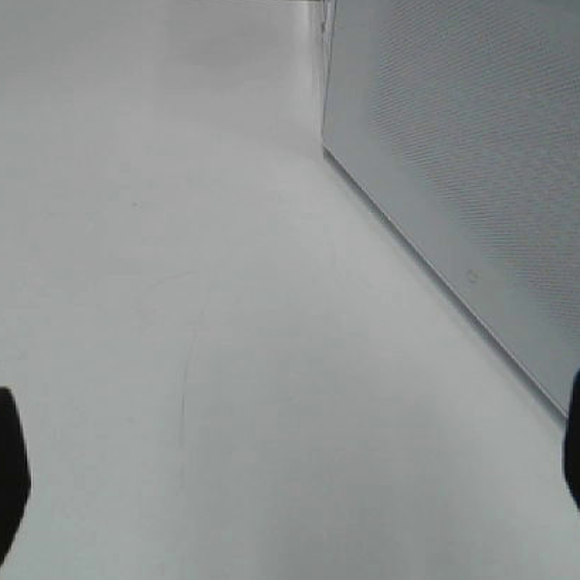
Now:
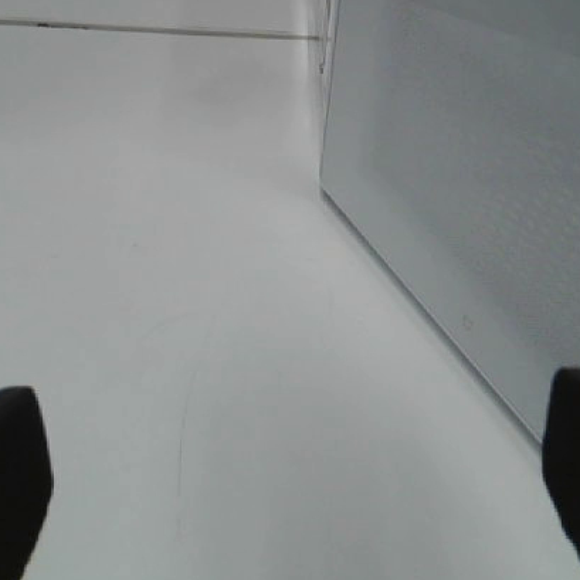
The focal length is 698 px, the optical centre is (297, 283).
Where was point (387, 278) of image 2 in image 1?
[390, 236]
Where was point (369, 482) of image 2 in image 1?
[373, 436]
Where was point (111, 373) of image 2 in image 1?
[112, 330]
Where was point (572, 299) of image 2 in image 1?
[578, 246]
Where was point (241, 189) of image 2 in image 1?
[242, 149]
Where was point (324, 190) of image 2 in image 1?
[325, 148]
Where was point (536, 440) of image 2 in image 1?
[541, 393]
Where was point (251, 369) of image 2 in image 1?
[253, 326]
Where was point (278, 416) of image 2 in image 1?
[281, 371]
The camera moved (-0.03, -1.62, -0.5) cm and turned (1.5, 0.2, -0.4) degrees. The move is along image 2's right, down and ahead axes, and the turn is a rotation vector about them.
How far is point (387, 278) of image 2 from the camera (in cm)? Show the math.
Match in image 1: (390, 236)
Lens distortion: small
Without the rotation = (390, 236) rotated by (-1.5, -0.2, 0.4) degrees = (388, 255)
Disparity in y = 255 - 278 = -23 px
Pixels from centre = 255 - 283 = -28 px
Depth = (focal length · move down - pixels from centre · move ahead) / disparity = (698 · (-1.62) - (-28) · (-0.5)) / (-23) = (-1130.76 - 14) / (-23) = -1144.76 / (-23) = 49.8 cm
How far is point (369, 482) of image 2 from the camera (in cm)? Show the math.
Match in image 1: (373, 436)
Lens distortion: small
Without the rotation = (373, 436) rotated by (-1.5, -0.2, 0.4) degrees = (370, 456)
Disparity in y = 456 - 482 = -26 px
Pixels from centre = 456 - 283 = 173 px
Depth = (focal length · move down - pixels from centre · move ahead) / disparity = (698 · (-1.62) - 173 · (-0.5)) / (-26) = (-1130.76 - (-86.5)) / (-26) = -1044.26 / (-26) = 40.2 cm
